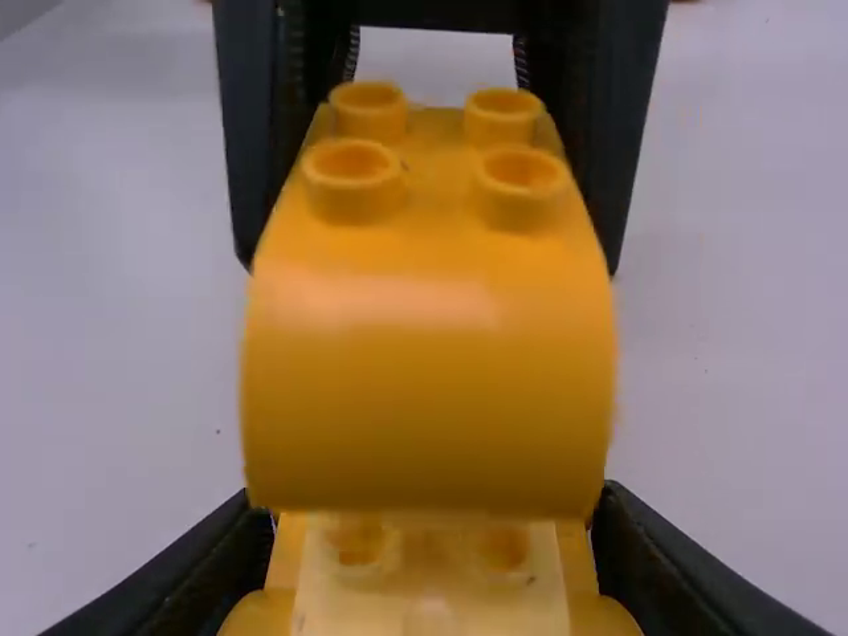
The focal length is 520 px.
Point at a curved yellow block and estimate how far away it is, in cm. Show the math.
Location: (428, 363)
Endpoints: (249, 294), (611, 305)
Apparent size = √((611 - 249)² + (305 - 294)²) = 362 px
Physical size ≈ 3.4 cm
Depth = focal length × physical size / apparent size = 520 × 3.4 / 362 = 4.9 cm
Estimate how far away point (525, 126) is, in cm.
6.3
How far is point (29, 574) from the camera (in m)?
0.100
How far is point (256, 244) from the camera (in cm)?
6.2
